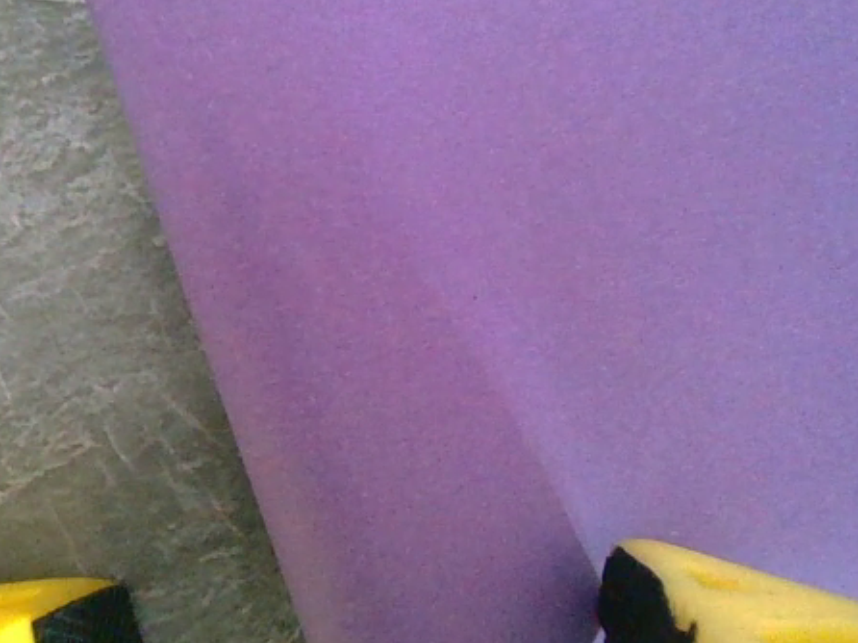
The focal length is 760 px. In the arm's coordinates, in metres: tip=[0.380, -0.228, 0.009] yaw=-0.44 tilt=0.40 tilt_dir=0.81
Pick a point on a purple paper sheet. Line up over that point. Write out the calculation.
Purple paper sheet: at (526, 183)
Where the gripper would land: (337, 582)
Offset right in the image ≈ 0.023 m
Offset up in the image ≈ 0.047 m
Image right, in the arm's axes = (cos(yaw), sin(yaw)) = (cos(-0.44), sin(-0.44)) = (0.905, -0.426)
Image up, in the arm's axes = (-sin(yaw), cos(yaw)) = (0.426, 0.905)
Move = offset right × image right + offset up × image up = 0.023 × (0.905, -0.426) + 0.047 × (0.426, 0.905) = (0.041, 0.033) m
Goal = tip + move = (0.380, -0.228) + (0.041, 0.033) = (0.421, -0.195) m
Length of the move = √(0.041² + 0.033²) = 0.053 m
Already lined up (within 0.02 m)? 0.053 ≥ 0.02, so no
